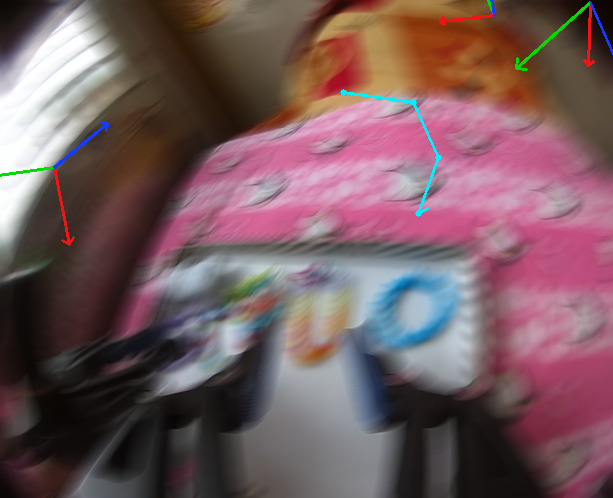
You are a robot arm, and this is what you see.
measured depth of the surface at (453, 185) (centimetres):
20.9
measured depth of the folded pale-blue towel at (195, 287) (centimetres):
22.4
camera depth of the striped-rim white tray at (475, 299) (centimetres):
13.6
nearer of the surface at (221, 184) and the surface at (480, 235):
surface at (480, 235)
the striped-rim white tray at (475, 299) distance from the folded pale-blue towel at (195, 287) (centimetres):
25.1
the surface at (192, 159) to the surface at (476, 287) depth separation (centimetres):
41.1
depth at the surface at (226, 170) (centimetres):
36.7
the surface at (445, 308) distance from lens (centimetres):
16.2
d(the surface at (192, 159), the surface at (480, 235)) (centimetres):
66.7
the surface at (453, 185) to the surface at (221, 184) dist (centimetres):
33.5
